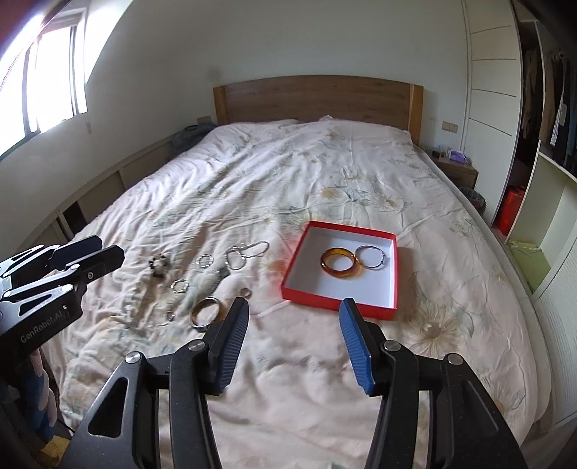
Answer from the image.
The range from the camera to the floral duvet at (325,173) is 0.84 m.
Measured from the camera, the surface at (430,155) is 1.45 m away.
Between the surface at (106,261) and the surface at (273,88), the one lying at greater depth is the surface at (273,88).
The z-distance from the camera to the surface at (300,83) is 1.50 m.
